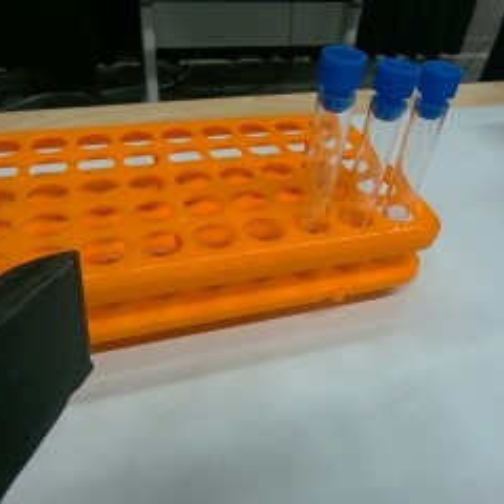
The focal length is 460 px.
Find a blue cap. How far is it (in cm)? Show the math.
Location: (397, 72)
Edge pixels: (386, 118), (401, 59)
Size in pixels = √((401 − 386)² + (118 − 59)²) = 61 px
True size ≈ 2.2 cm
Depth = focal length × true size ÷ size in pixels = 460 × 2.2 ÷ 61 = 16.6 cm
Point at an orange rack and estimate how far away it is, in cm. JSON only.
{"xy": [166, 198], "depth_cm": 21.4}
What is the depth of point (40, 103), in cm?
167.5
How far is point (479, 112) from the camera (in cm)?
44.6
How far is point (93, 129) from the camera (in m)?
0.254
